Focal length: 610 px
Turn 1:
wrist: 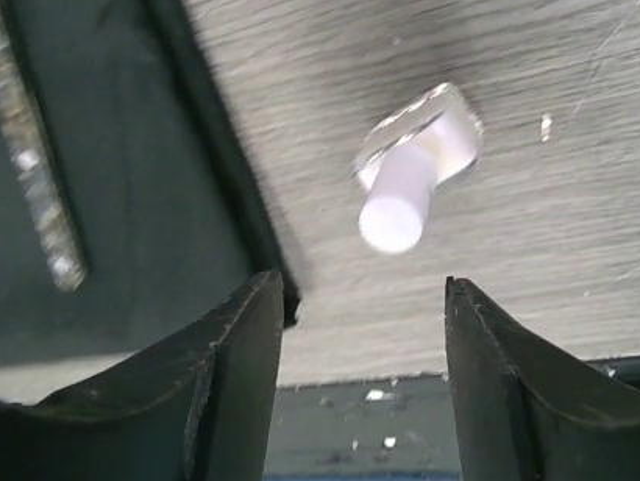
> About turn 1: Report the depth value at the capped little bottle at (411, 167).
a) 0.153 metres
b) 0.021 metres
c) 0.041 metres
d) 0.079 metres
a
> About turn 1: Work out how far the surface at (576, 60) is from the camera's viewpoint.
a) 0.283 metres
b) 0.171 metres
b
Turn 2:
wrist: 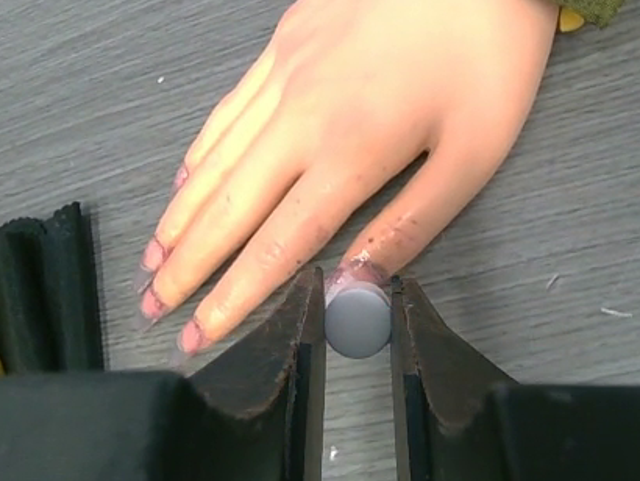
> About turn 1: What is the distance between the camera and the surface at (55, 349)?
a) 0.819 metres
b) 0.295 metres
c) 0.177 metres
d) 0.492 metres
b
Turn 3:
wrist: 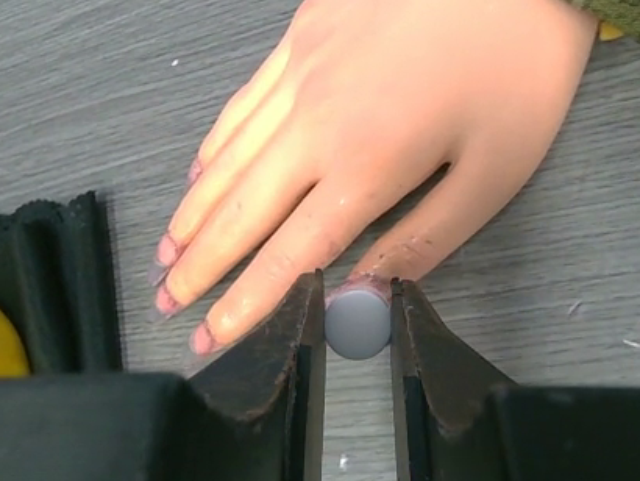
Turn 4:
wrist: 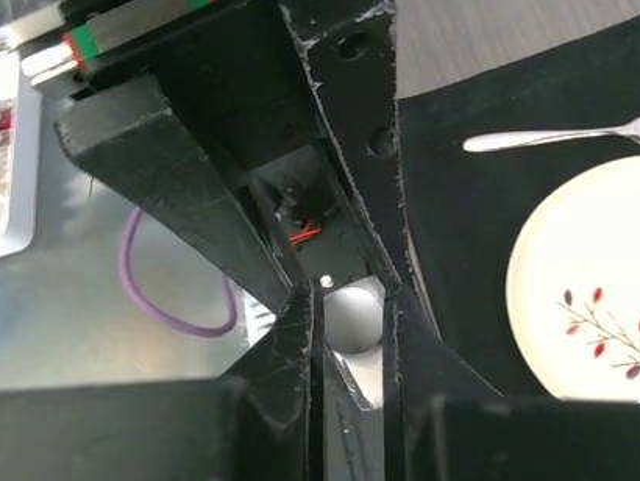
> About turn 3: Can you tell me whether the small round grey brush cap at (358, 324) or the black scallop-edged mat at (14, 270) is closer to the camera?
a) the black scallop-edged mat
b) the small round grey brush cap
b
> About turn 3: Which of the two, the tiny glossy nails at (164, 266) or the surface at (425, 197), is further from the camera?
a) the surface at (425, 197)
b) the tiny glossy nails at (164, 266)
b
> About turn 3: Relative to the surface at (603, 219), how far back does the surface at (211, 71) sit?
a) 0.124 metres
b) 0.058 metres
b
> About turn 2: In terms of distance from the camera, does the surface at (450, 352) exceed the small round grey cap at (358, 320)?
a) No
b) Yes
a
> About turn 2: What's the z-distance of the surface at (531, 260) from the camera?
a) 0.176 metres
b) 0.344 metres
a
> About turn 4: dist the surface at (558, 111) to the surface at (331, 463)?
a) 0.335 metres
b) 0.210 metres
a
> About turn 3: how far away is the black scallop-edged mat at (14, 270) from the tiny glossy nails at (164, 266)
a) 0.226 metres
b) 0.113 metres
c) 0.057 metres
c
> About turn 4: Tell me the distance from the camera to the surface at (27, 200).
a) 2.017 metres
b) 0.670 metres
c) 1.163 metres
b
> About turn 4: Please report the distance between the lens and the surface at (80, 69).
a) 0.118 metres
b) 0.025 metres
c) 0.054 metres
a
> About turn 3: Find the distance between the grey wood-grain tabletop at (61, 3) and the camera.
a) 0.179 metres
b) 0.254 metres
b
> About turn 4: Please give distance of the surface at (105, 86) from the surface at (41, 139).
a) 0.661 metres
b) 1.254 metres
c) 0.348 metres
a
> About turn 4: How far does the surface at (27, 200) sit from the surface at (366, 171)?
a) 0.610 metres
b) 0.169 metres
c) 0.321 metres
a
